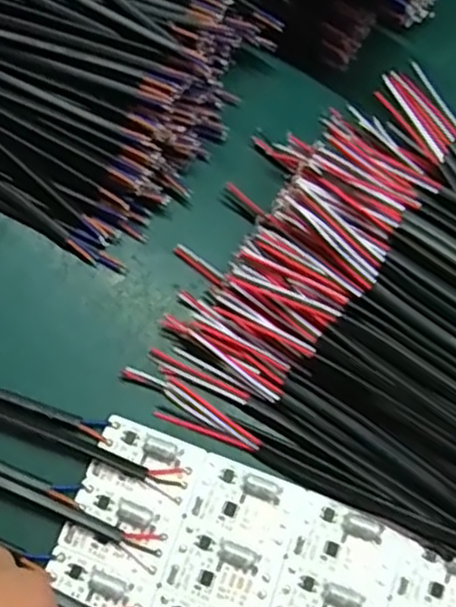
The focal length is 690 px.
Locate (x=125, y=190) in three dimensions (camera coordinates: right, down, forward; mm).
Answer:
(-42, -46, 281)

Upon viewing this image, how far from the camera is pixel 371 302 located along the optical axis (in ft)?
0.85

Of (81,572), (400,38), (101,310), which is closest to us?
(81,572)

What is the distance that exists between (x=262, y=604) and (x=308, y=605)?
16 millimetres

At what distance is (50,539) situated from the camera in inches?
9.95

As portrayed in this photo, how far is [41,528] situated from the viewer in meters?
0.25

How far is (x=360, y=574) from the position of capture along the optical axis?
0.26 meters

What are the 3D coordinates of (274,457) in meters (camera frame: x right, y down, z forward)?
(0.018, 0.059, 0.265)

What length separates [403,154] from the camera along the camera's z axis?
30.4 centimetres

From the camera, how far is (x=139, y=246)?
293 millimetres

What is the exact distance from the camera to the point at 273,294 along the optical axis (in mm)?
262

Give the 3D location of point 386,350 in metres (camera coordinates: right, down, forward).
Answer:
(0.058, 0.017, 0.259)

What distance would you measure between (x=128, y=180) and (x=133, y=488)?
121 mm

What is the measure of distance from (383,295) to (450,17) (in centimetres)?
17.0

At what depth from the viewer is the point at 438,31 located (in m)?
0.34

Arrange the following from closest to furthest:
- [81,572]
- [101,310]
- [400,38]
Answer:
[81,572]
[101,310]
[400,38]

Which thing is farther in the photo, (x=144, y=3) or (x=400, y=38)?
(x=400, y=38)

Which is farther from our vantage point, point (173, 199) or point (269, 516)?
point (173, 199)

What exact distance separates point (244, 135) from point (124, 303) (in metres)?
0.10

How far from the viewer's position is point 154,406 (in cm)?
27.1

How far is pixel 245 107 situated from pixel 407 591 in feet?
0.70

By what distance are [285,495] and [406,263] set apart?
0.324 ft
